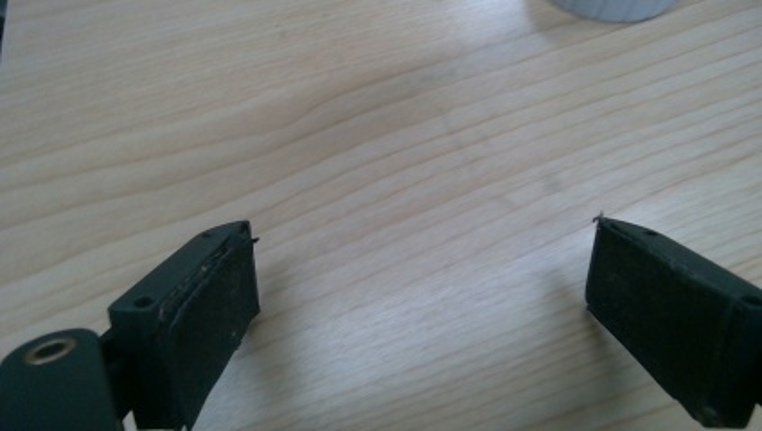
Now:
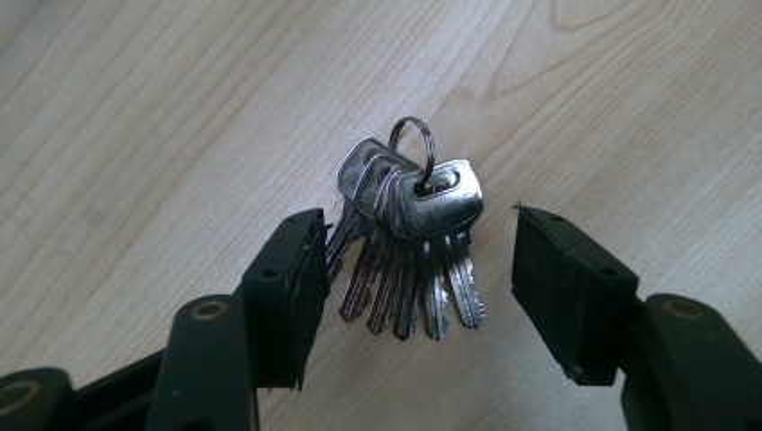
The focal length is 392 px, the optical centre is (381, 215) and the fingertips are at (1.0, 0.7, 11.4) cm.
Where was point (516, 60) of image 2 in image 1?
out of view
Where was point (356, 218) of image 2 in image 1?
out of view
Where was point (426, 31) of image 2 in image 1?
out of view
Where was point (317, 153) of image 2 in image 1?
out of view
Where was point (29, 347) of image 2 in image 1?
[422, 277]
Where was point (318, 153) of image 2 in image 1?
out of view
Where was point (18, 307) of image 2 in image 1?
[428, 232]
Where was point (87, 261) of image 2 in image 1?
[527, 220]
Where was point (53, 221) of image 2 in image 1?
[504, 170]
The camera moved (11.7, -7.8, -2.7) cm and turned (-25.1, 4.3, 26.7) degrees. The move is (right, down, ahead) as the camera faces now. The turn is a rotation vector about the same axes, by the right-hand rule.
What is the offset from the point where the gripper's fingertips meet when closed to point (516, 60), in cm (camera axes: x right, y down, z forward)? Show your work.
Match in image 1: out of view, so can't triangulate
Depth: about 11.9 cm
Right of the camera = (x - centre x) * depth / focal length = (516 - 381) * 11.9 / 392 = 4.1 cm
Down from the camera = (y - centre y) * depth / focal length = (60 - 215) * 11.9 / 392 = -4.7 cm
Offset = (right, down, depth) - fingertips = (4.1, -4.7, 11.9) - (1.0, 0.7, 11.4) = (3.1, -5.4, 0.5) cm
If I closed now, would that point be between the fingertips? no
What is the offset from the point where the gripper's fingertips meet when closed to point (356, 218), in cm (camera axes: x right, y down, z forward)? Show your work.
Match in image 1: out of view, so can't triangulate
Depth: about 12.2 cm
Right of the camera = (x - centre x) * depth / focal length = (356 - 381) * 12.2 / 392 = -0.8 cm
Down from the camera = (y - centre y) * depth / focal length = (218 - 215) * 12.2 / 392 = 0.1 cm
Offset = (right, down, depth) - fingertips = (-0.8, 0.1, 12.2) - (1.0, 0.7, 11.4) = (-1.8, -0.6, 0.8) cm
If I closed now, would that point be between the fingertips? maybe
